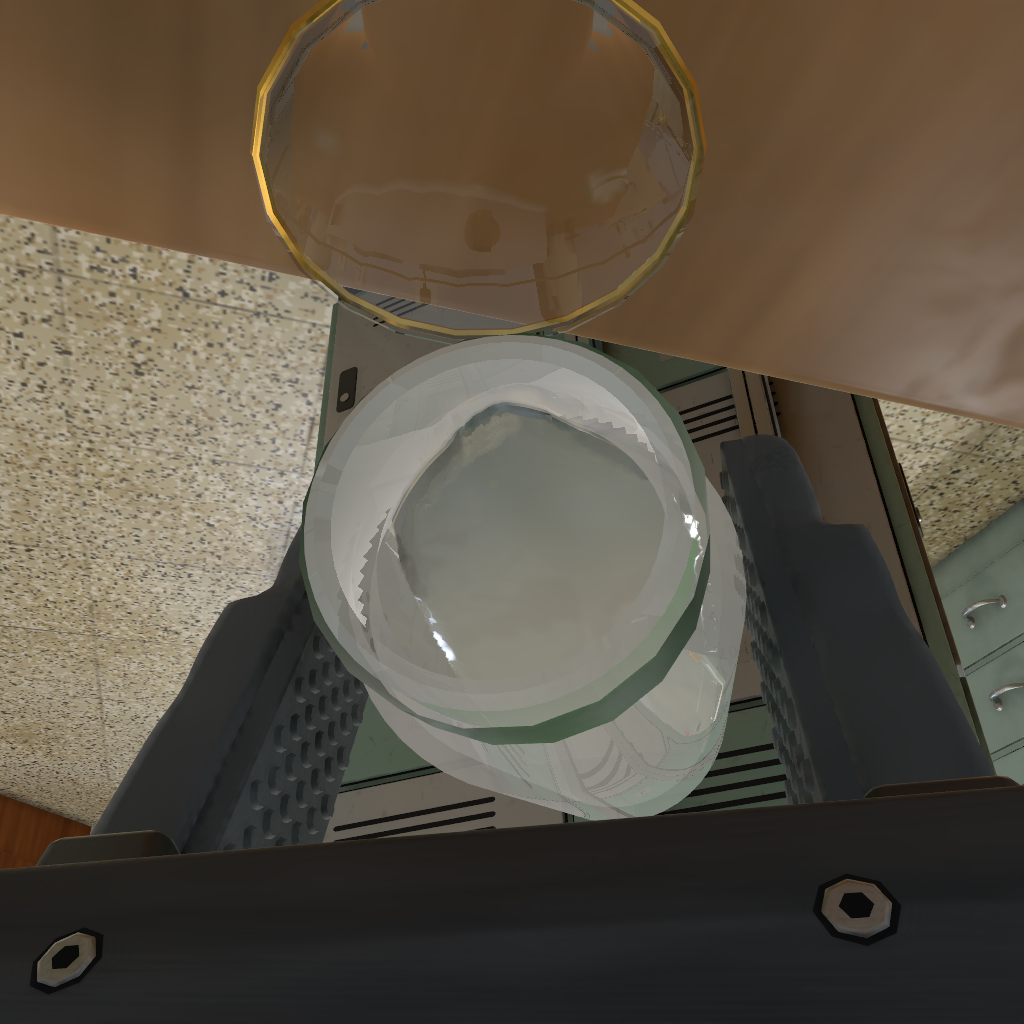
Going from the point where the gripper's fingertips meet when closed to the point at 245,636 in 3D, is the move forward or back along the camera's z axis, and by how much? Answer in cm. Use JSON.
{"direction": "back", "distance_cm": 3.4}

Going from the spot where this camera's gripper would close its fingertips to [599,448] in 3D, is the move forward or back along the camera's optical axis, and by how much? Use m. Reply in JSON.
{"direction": "back", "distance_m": 0.031}

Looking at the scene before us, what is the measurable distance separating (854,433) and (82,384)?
1268mm

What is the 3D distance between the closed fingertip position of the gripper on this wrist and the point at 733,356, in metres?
0.123

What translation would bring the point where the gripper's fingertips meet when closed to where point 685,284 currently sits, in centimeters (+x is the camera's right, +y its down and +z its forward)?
(3.6, -5.7, 8.1)

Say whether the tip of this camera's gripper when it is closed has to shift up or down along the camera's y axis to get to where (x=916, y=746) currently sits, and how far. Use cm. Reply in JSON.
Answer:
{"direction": "down", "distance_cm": 1.9}

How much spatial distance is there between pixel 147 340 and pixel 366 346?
0.562 metres

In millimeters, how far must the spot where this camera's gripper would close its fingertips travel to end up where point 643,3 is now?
100

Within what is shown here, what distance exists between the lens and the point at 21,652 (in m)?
2.336

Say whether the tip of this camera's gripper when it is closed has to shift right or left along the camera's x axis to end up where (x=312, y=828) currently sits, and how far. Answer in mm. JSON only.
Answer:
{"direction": "left", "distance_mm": 29}

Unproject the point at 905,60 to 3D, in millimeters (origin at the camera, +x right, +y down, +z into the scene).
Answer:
(77, -88, 187)

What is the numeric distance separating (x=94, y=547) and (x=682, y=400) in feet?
4.980

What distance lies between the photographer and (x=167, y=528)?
1.900 metres

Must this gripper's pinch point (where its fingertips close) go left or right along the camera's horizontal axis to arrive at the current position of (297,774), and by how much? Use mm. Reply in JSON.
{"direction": "left", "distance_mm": 30}

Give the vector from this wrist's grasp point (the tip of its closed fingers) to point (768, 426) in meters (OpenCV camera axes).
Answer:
(0.190, -0.067, 0.578)

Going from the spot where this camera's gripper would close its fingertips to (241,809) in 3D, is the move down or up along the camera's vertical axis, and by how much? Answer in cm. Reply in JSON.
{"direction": "down", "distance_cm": 2.8}

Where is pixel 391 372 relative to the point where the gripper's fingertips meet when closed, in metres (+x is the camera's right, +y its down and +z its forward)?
(-0.137, -0.152, 0.880)

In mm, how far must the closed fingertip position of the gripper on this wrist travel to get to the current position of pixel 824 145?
111

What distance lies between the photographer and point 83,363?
1506 mm

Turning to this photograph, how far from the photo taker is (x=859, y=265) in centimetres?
23.0
